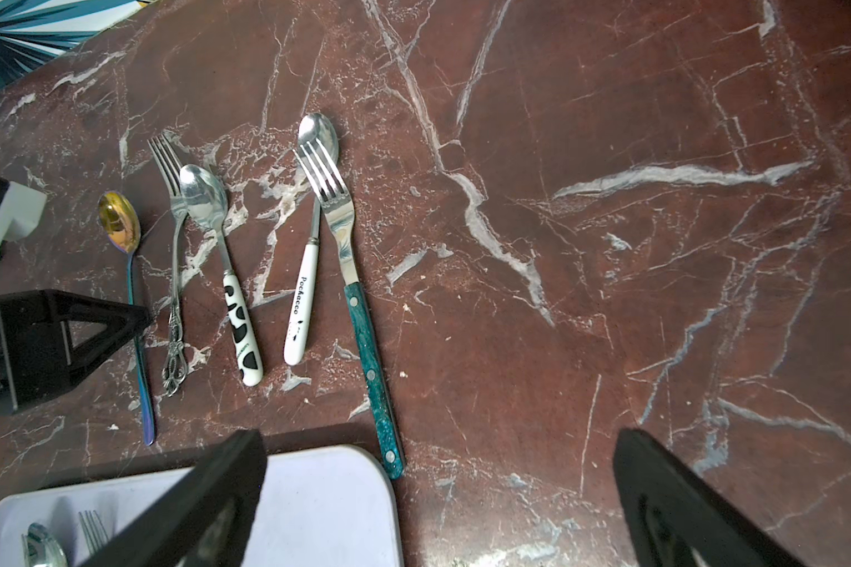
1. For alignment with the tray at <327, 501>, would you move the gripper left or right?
Easy: left.
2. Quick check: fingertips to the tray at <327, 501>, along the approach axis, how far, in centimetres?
Estimated 8.0 centimetres.
